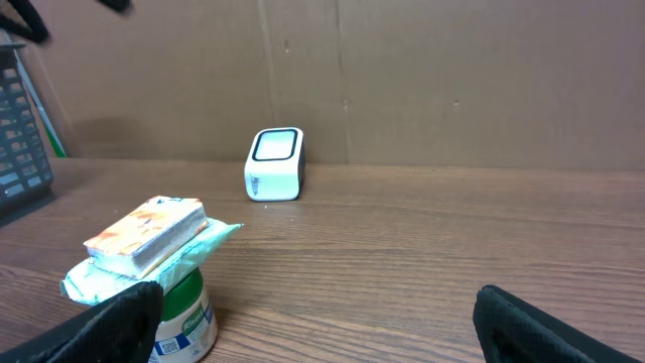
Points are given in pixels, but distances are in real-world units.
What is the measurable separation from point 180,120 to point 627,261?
79.1 cm

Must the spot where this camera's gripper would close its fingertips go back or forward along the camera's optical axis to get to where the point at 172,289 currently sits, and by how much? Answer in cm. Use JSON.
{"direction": "forward", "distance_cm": 15.9}

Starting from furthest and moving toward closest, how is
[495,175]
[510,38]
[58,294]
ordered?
[495,175], [510,38], [58,294]

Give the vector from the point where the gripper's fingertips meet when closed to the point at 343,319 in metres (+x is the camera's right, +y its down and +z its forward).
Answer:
(0.023, 0.099, 0.219)

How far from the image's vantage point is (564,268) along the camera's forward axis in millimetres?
341

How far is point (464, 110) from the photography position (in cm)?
55.0

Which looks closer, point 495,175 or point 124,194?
point 495,175

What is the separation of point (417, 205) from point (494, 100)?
0.22m

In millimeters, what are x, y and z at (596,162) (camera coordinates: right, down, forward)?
(448, -28, 524)

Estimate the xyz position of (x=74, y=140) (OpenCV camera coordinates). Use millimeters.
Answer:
(-689, -111, 908)

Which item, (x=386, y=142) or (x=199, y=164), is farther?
(x=199, y=164)

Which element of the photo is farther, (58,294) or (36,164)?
(36,164)

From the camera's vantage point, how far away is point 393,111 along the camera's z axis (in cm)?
58.6

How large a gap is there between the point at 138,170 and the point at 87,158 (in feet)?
0.78

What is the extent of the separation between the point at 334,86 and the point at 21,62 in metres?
0.85

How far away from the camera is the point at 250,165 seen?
53.2 centimetres

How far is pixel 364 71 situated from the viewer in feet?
1.87

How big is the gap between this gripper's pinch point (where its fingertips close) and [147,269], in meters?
0.19

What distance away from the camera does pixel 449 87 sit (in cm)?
54.0

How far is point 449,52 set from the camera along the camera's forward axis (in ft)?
1.70

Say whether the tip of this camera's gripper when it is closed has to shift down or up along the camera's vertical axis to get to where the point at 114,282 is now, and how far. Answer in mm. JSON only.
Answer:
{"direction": "down", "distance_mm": 38}

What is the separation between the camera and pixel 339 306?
0.33 m

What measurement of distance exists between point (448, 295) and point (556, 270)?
122mm

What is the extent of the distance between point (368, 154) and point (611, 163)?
39.2 cm

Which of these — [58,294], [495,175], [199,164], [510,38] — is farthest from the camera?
[199,164]

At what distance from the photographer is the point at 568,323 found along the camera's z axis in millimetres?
283

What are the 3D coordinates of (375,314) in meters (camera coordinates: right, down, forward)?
(0.054, 0.129, 0.315)
